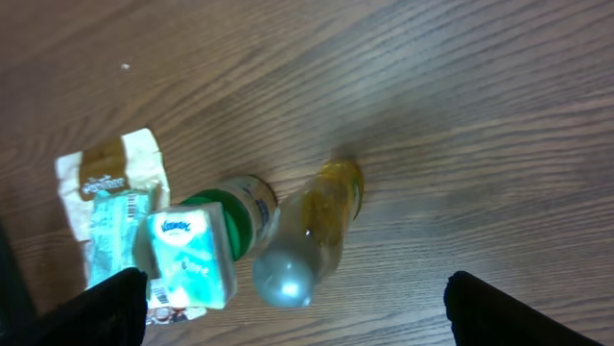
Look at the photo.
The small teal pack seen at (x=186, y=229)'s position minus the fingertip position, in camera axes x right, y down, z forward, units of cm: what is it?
(-8.3, 0.6, 12.5)
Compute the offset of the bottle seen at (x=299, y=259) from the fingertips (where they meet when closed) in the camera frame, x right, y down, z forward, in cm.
(-0.2, 0.5, 4.7)
